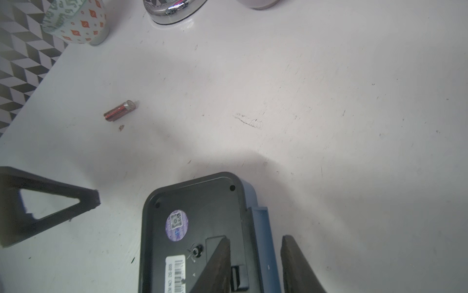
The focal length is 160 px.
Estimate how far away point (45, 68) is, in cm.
38.4
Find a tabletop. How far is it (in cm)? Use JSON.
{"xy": [328, 101], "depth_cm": 17.5}
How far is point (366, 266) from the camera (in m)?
0.13
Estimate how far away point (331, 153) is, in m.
0.16
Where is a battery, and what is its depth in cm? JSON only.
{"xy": [119, 110], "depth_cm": 25.3}
